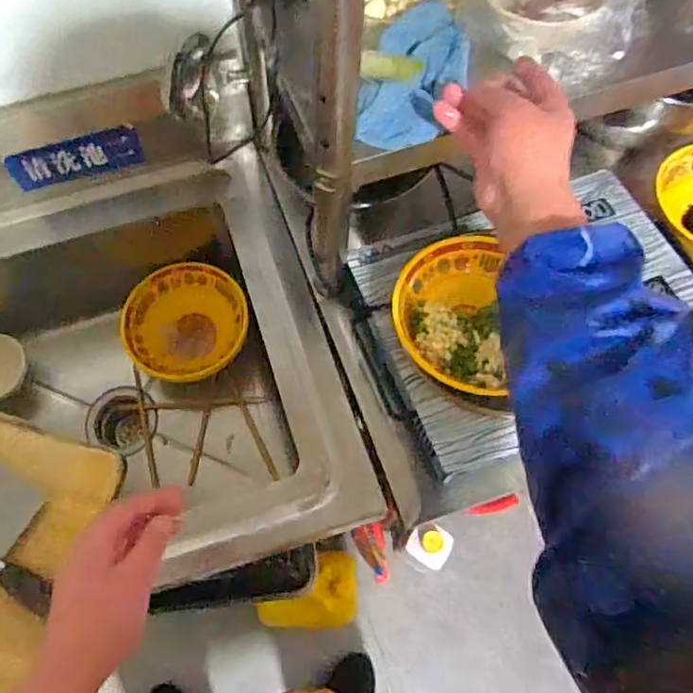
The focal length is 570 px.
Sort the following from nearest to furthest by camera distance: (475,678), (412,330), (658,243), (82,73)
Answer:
(412,330), (658,243), (82,73), (475,678)

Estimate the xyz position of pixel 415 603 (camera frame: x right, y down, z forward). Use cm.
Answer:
(14.0, 54.6, 127.9)

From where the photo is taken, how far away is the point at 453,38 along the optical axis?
21.75 inches

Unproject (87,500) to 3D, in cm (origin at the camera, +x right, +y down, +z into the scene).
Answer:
(-28.4, 16.6, 60.9)

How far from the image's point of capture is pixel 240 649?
1245 mm

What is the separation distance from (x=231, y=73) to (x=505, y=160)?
46.8 centimetres

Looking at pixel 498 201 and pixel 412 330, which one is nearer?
pixel 498 201

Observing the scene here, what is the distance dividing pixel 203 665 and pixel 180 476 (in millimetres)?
570

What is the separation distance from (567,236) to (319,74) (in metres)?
0.22

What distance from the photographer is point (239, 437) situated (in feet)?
2.88

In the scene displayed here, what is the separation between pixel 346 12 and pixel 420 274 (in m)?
0.30

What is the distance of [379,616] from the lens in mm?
1285

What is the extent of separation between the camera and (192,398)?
0.90 m

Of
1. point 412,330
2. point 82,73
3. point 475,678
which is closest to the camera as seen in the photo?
point 412,330

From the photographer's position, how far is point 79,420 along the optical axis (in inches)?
33.99

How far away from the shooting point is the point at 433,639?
1256mm

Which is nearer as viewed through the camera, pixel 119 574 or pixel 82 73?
pixel 119 574

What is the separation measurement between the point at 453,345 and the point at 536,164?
22.7 centimetres

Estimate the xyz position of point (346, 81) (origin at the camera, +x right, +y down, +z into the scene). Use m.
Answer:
(-0.001, -0.201, 0.422)

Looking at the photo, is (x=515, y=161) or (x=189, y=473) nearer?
(x=515, y=161)

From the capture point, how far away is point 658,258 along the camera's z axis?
693mm

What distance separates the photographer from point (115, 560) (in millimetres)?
399

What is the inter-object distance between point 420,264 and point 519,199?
0.672 ft
